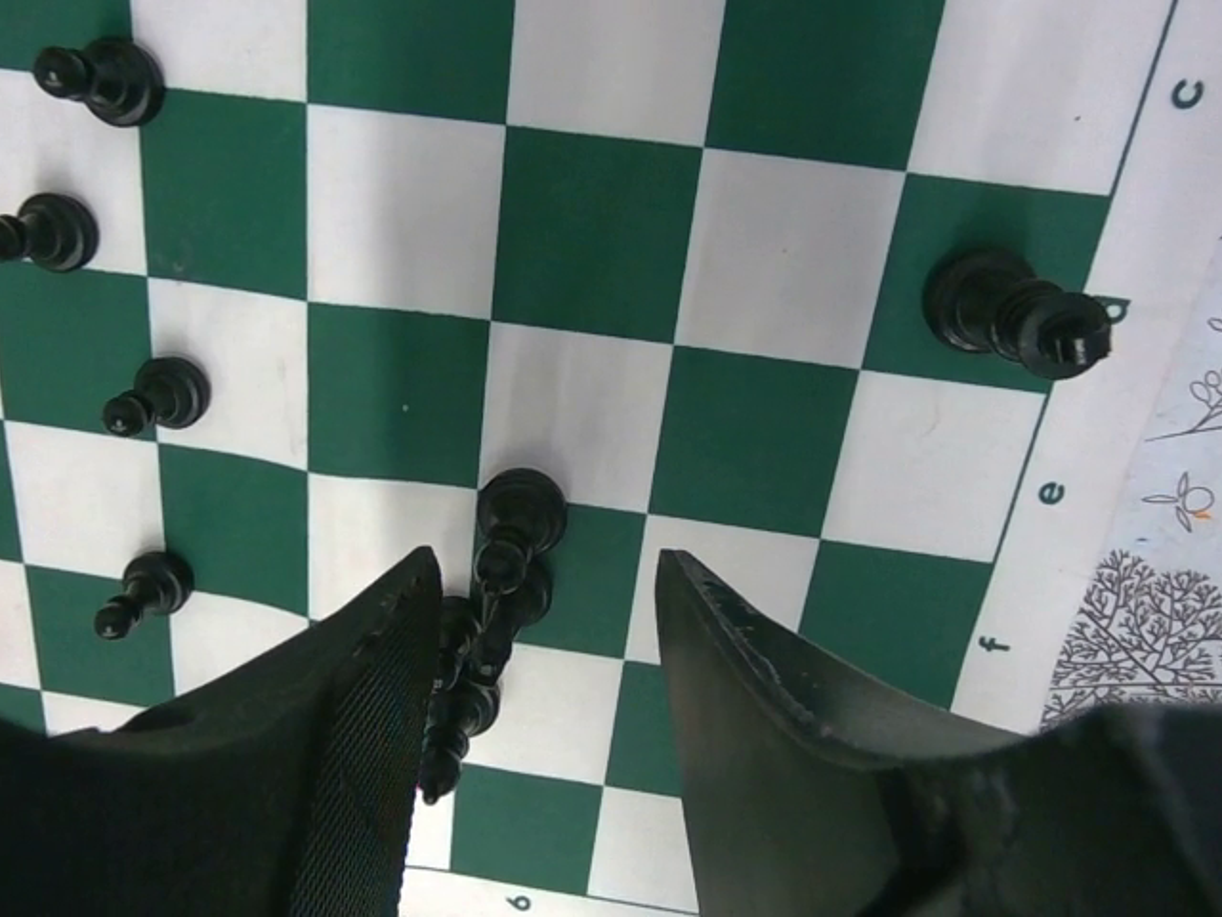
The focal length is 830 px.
- the black pawn at (167, 402) estimated length (cm): 2
- viewer distance to the chessboard at (537, 234) (cm): 16
